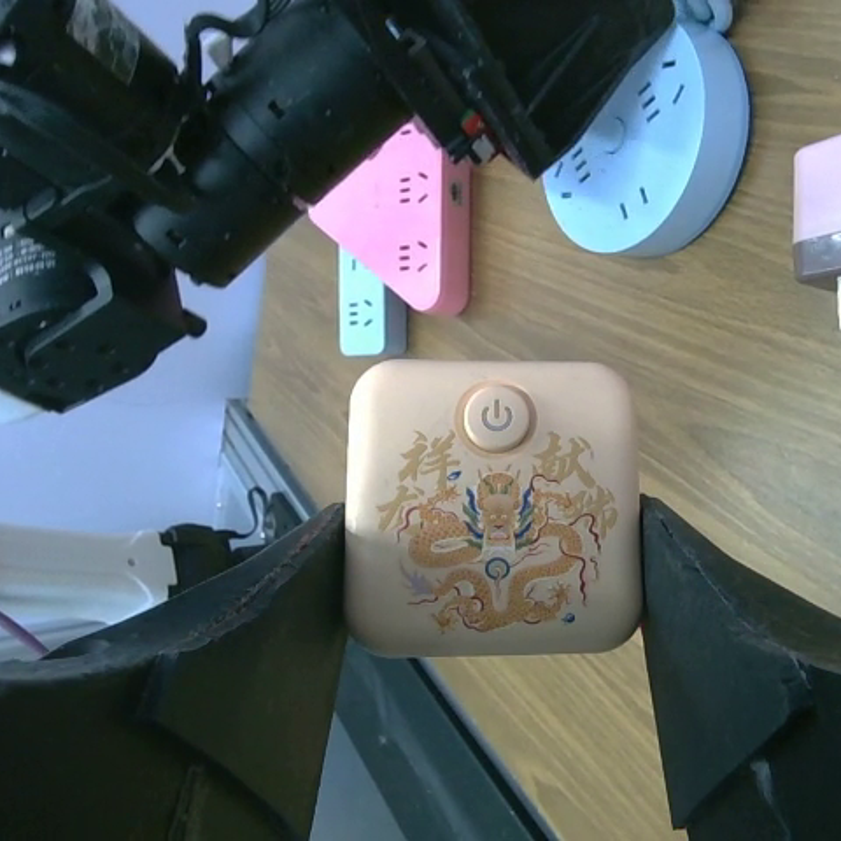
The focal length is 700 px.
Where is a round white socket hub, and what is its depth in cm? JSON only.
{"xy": [652, 170], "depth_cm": 28.1}
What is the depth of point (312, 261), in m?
0.64
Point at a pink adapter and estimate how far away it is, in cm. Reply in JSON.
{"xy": [400, 211], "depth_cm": 42.8}
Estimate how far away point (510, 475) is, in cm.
12.7
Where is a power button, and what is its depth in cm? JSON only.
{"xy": [496, 410], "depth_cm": 12.7}
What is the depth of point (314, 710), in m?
0.12
